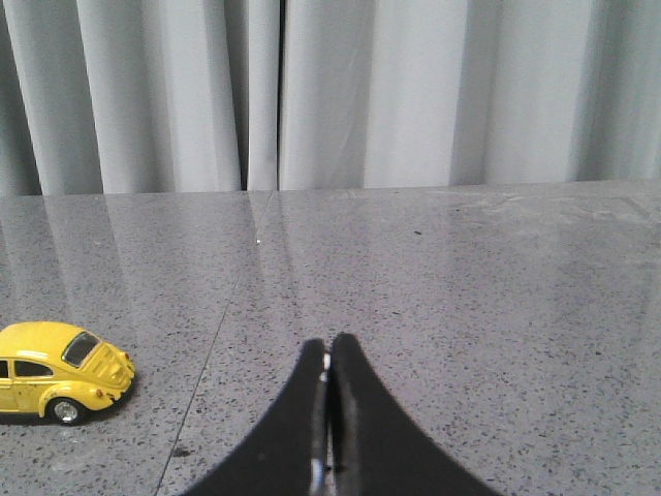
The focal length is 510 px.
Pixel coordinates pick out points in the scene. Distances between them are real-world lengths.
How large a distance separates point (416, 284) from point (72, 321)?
25.6cm

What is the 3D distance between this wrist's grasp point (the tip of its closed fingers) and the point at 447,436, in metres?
0.155

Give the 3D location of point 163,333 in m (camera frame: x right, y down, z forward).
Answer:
(-0.110, 0.066, 0.345)

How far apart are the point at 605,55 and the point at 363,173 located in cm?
34.6

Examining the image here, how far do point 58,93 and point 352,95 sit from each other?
394 millimetres

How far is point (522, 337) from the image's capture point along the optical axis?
329mm

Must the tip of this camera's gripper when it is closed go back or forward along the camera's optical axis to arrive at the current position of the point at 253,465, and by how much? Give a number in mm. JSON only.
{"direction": "back", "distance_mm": 49}

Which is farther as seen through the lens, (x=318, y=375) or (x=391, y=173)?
(x=391, y=173)

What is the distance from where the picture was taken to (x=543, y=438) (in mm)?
244

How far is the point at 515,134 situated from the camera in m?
0.694

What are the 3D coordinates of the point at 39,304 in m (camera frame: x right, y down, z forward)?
(-0.218, 0.052, 0.389)

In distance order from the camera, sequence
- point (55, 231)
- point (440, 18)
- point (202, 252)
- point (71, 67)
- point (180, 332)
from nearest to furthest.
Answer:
point (180, 332) < point (202, 252) < point (55, 231) < point (440, 18) < point (71, 67)

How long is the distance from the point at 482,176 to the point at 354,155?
7.25 inches

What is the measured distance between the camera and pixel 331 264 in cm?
45.0

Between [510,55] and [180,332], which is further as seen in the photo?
[510,55]

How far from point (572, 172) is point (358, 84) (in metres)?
0.317

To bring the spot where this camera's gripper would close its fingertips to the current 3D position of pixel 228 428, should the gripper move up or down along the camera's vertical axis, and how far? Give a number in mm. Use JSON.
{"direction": "down", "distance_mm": 64}

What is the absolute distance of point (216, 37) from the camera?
0.635m

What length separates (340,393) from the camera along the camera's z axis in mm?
88

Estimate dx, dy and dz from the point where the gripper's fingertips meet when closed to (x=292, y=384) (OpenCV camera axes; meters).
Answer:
(-0.009, -0.006, -0.026)

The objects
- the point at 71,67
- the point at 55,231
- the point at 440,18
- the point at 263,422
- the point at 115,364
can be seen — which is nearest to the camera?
the point at 263,422

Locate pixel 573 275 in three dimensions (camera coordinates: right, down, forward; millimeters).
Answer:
(201, 32, 417)

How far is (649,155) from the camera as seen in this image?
69.6cm

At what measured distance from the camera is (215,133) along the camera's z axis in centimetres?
67.2

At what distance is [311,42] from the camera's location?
0.635 meters

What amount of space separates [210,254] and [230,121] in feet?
0.866

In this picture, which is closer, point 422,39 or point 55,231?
point 55,231
